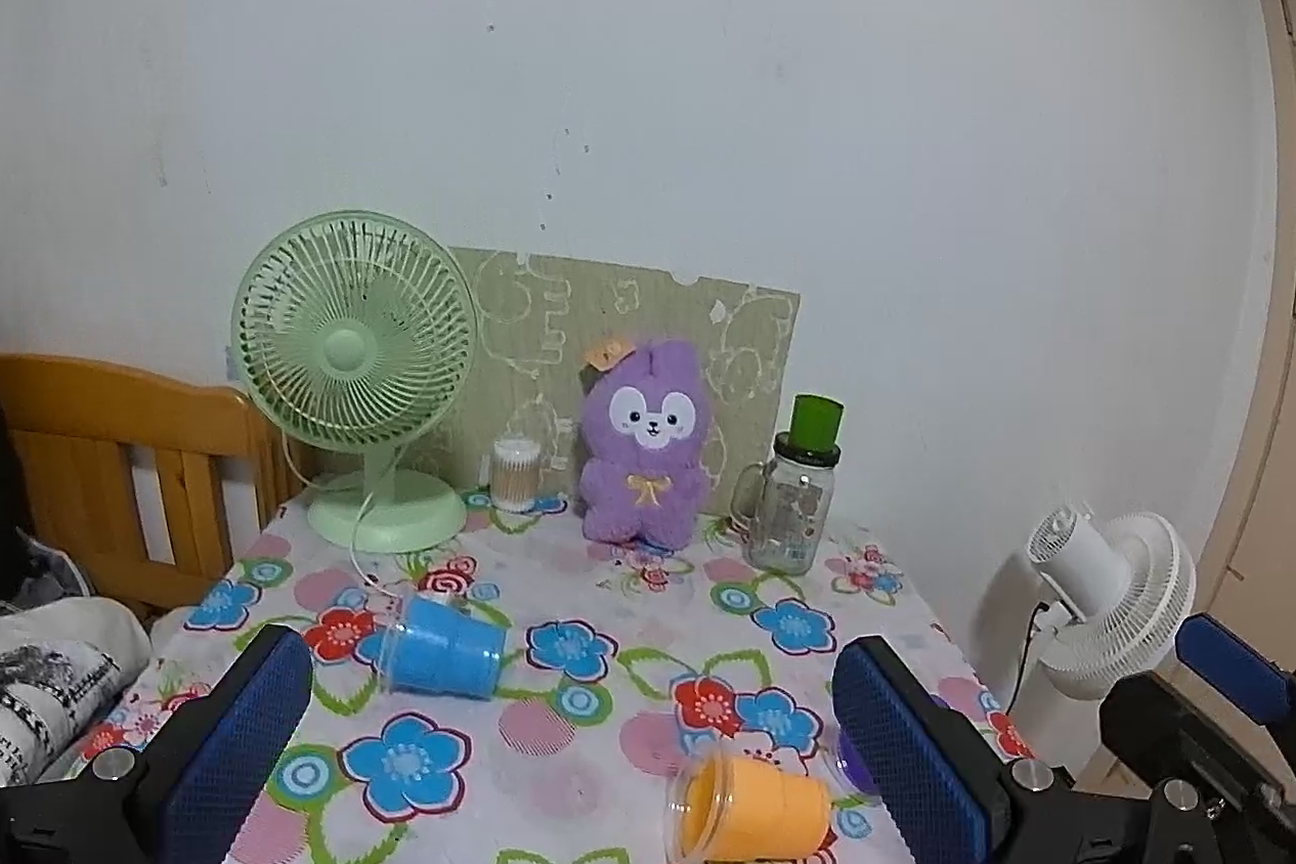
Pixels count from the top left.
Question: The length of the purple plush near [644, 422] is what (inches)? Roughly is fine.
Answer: Approx. 8 in

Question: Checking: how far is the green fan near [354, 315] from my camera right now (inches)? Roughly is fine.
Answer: Approx. 19 in

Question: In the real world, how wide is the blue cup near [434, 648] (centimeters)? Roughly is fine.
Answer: Approx. 8 cm

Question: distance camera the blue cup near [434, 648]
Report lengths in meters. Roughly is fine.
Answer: Approx. 0.40 m

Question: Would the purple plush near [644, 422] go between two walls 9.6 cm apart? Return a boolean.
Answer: False

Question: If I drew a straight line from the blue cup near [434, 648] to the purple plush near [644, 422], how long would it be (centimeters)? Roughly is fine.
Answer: Approx. 34 cm

